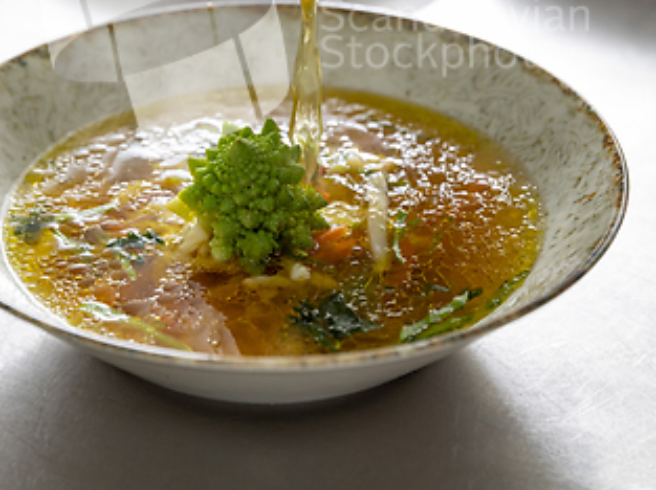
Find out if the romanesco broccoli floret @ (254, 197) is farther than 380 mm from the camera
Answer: Yep
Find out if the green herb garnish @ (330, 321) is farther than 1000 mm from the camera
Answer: Nope
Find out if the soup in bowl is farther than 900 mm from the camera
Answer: Nope
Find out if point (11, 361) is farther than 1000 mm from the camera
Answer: Nope
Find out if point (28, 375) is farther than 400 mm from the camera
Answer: Yep
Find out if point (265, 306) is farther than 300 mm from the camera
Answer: Yep
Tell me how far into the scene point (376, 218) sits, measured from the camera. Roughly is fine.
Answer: About 638 mm
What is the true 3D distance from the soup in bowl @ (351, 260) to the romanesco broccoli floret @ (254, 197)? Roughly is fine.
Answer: About 41 mm
